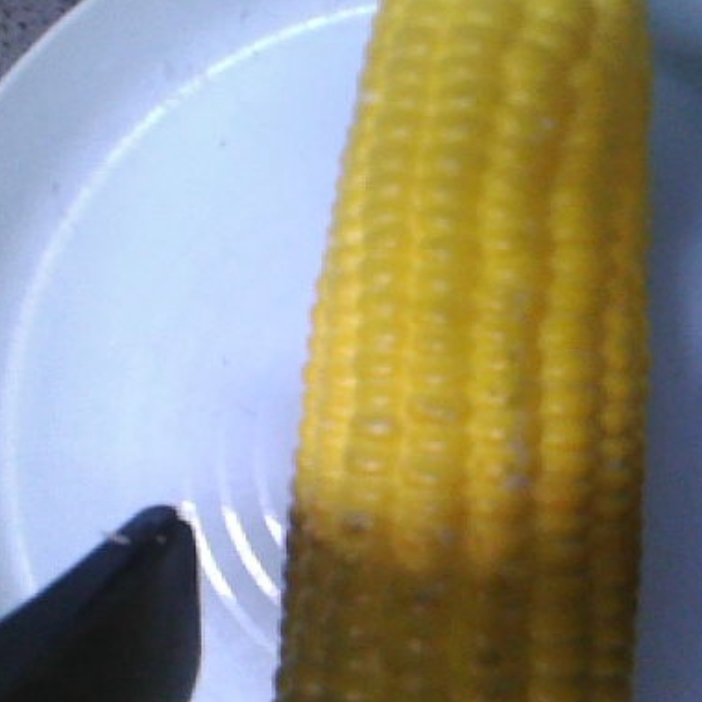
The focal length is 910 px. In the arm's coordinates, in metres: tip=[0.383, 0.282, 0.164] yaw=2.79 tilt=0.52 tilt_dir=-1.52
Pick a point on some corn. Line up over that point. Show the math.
Corn: at (475, 359)
Where the gripper would land: (464, 566)
Error right in the picture ~ 0.004 m
Error up in the picture ~ 0.026 m
Picture right, in the arm's axes = (cos(yaw), sin(yaw)) = (cos(2.79), sin(2.79)) = (-0.939, 0.344)
Picture up, in the arm's axes = (-sin(yaw), cos(yaw)) = (-0.344, -0.939)
Move = error right * picture right + error up * picture up = 0.004 * (-0.939, 0.344) + 0.026 * (-0.344, -0.939) = (-0.013, -0.023) m
Goal = tip + move = (0.383, 0.282) + (-0.013, -0.023) = (0.370, 0.259) m
Distance to move = sqrt((-0.013)**2 + (-0.023)**2) = 0.026 m
Already lined up (within 0.02 m)? 0.026 >= 0.02, so no
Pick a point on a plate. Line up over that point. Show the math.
Plate: at (80, 320)
Where the gripper would land: (464, 566)
Error right in the picture ~ -0.078 m
Error up in the picture ~ 0.038 m
Picture right, in the arm's axes = (cos(yaw), sin(yaw)) = (cos(2.79), sin(2.79)) = (-0.939, 0.344)
Picture up, in the arm's axes = (-sin(yaw), cos(yaw)) = (-0.344, -0.939)
Move = error right * picture right + error up * picture up = -0.078 * (-0.939, 0.344) + 0.038 * (-0.344, -0.939) = (0.060, -0.063) m
Goal = tip + move = (0.383, 0.282) + (0.060, -0.063) = (0.443, 0.219) m
Distance to move = sqrt(0.060**2 + (-0.063)**2) = 0.087 m
Already lined up (within 0.02 m)? 0.087 >= 0.02, so no
